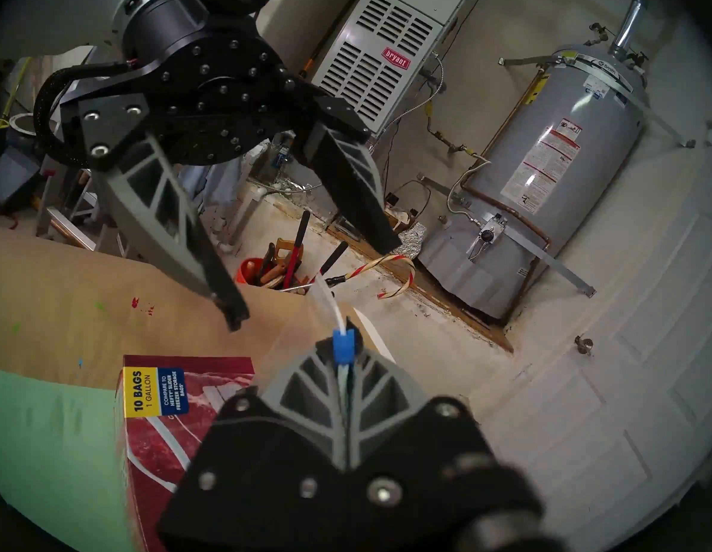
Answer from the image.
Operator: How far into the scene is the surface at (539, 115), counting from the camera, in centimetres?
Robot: 125.8 centimetres
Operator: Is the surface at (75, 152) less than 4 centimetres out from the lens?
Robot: no
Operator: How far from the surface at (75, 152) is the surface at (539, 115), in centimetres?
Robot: 169.2 centimetres
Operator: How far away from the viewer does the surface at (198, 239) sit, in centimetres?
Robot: 9.7 centimetres
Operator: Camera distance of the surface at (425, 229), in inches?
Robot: 63.3 inches
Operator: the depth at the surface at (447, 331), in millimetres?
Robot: 1386 millimetres
